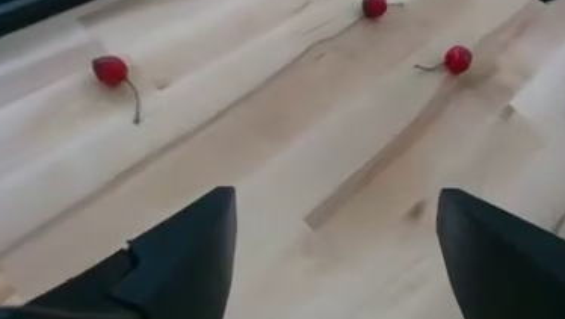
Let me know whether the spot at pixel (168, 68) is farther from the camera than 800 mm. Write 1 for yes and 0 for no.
0
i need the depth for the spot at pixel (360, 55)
That's 404 mm.
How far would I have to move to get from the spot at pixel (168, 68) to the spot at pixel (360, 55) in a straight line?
Straight line: 158 mm.
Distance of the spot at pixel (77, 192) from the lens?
The camera is 292 mm from the spot at pixel (77, 192).
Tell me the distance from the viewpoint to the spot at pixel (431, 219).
That's 339 mm.
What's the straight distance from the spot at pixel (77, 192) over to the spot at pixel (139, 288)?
250 mm or so.
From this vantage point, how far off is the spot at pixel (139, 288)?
Roughly 64 mm from the viewpoint.
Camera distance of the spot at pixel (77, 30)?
Estimated at 350 mm.
